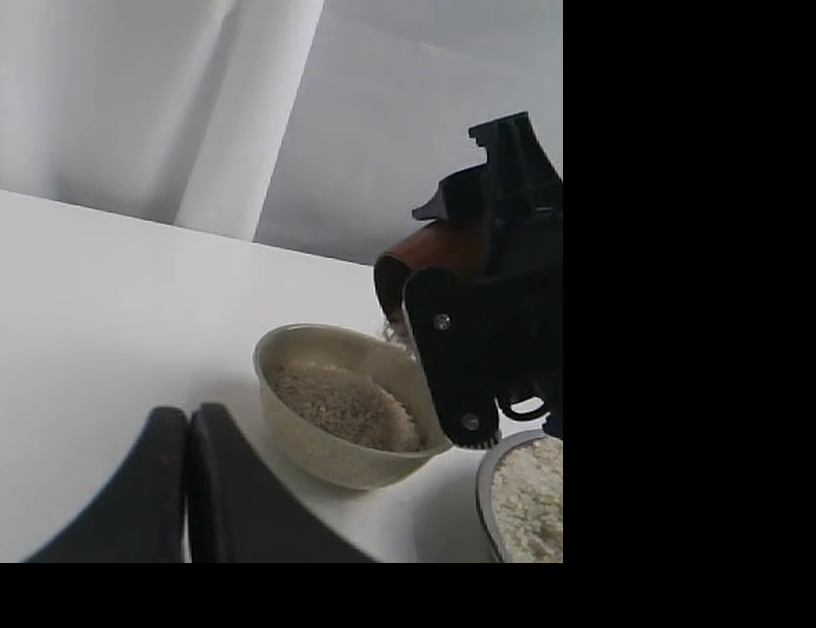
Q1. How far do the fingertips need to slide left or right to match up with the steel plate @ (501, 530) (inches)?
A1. Right by 6.2 inches.

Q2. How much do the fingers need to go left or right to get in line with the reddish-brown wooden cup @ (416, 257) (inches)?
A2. Right by 4.3 inches.

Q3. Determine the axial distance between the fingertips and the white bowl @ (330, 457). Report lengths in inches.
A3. 8.5 inches.

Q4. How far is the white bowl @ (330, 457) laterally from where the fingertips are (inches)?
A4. Right by 3.1 inches.

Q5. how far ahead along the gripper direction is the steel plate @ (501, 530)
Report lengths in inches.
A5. 7.1 inches.

